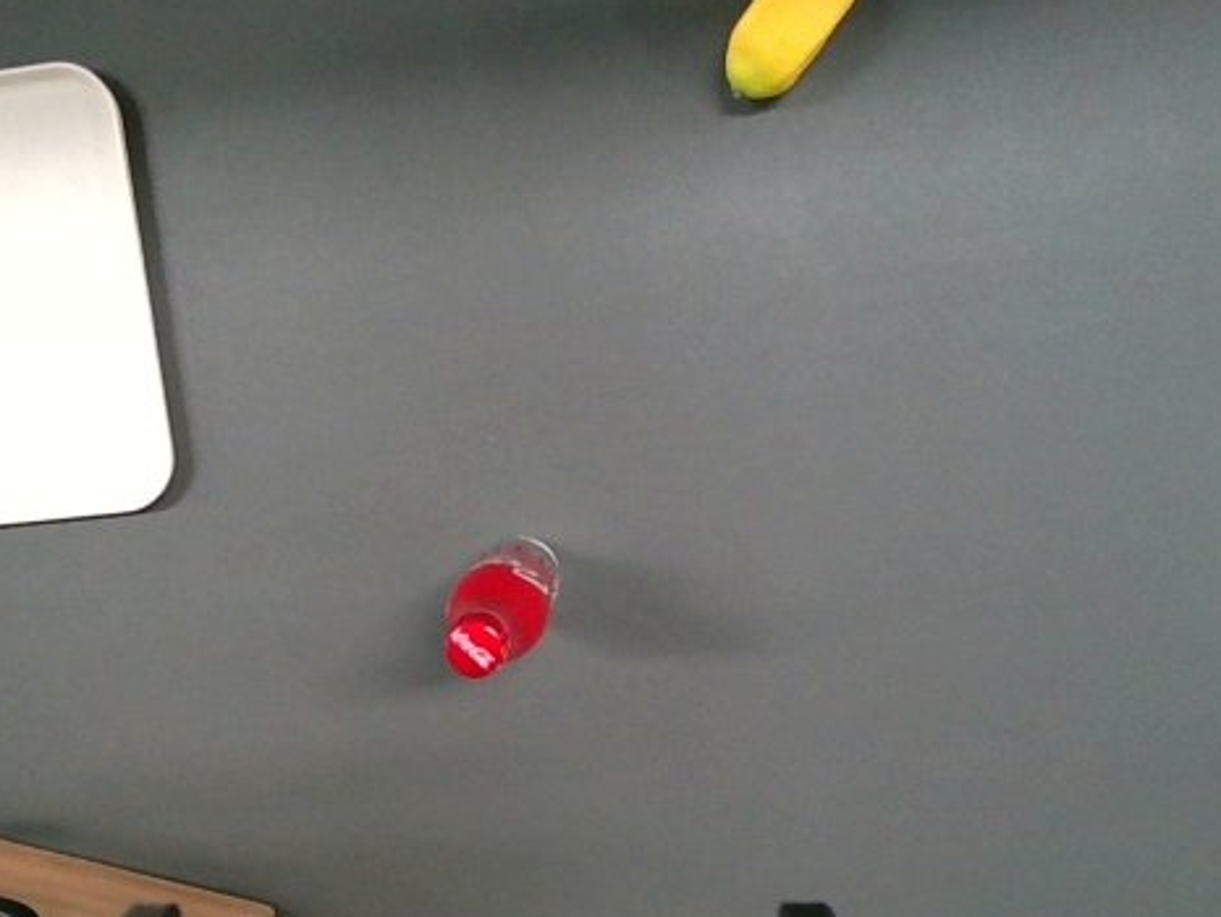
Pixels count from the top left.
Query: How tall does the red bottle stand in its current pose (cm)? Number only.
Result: 17.6
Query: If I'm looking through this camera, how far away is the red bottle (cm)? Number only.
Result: 47.8
